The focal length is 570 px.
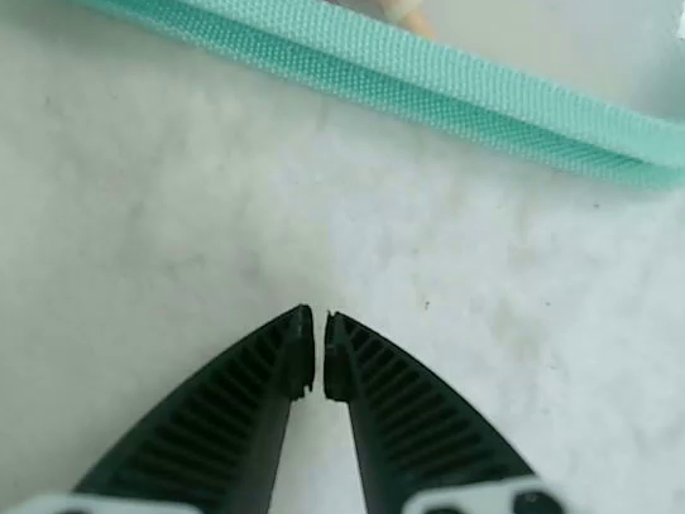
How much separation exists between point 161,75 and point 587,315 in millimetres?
146

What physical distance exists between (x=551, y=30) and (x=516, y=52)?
0.014 meters

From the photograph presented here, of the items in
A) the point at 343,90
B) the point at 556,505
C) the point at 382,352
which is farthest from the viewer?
the point at 343,90

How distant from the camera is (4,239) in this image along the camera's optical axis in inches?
6.43

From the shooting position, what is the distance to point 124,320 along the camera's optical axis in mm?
162

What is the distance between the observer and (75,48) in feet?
0.556

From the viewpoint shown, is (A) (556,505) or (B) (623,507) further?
(B) (623,507)

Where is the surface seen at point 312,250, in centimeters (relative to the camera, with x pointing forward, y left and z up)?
(16.7, 0.9, 0.2)

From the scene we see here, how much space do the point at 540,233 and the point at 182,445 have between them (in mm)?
124

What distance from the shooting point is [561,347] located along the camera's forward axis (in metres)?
0.171

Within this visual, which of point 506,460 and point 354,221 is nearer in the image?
point 506,460

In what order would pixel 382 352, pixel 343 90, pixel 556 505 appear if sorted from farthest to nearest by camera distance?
pixel 343 90 > pixel 382 352 > pixel 556 505

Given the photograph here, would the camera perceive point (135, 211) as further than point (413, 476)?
Yes

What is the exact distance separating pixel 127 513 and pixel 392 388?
0.171 feet

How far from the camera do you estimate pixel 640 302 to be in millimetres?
174

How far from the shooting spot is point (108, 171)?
6.55 inches

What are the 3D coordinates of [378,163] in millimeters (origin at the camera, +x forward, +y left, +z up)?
(171, -11, 28)

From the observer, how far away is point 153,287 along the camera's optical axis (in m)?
0.164

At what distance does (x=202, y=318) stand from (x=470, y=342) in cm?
7.9

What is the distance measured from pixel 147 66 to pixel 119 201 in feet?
0.133

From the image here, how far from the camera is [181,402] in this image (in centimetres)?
10.3

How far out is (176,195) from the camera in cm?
16.7

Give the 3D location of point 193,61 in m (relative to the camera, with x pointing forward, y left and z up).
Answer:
(0.170, 0.043, 0.057)
